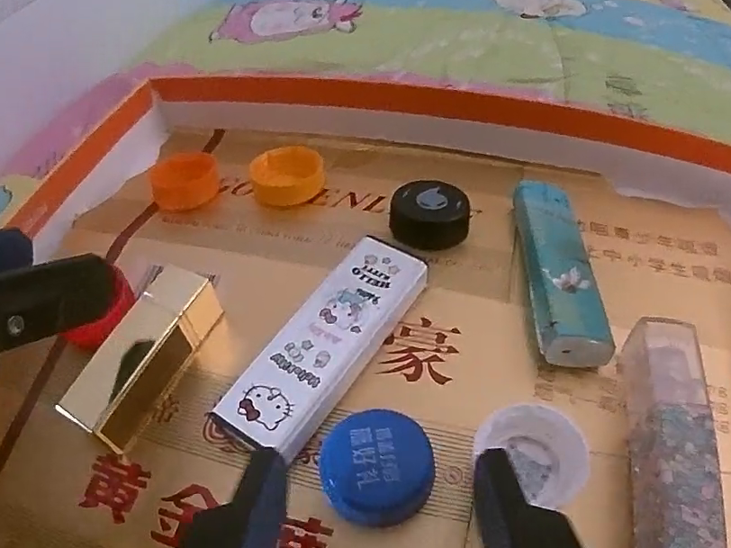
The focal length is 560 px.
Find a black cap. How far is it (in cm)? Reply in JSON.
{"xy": [433, 212], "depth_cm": 19.4}
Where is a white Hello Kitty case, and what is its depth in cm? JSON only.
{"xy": [319, 346], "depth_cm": 15.6}
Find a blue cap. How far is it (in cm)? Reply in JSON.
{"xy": [379, 466], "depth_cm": 13.3}
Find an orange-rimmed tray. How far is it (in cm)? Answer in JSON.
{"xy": [457, 110], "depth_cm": 22.3}
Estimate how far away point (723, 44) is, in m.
0.362
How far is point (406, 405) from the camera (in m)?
0.157
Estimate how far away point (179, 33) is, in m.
0.375
